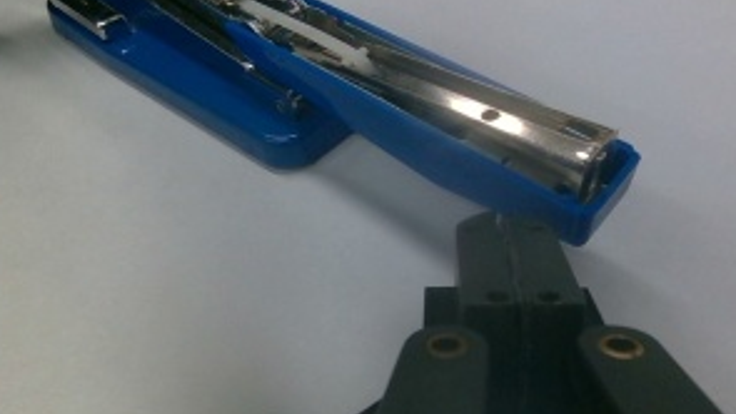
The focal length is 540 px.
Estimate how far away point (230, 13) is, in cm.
15.4
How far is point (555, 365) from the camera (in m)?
0.076
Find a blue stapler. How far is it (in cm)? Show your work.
Location: (288, 76)
Edges: (300, 166), (364, 22)
Span in pixels = sqrt((364 - 300)^2 + (166 - 22)^2) = 158 px
Physical span ≈ 4.4 cm
Distance = focal length * physical span / span in pixels = 540 * 4.4 / 158 = 15.0 cm
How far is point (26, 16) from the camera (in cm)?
20.5
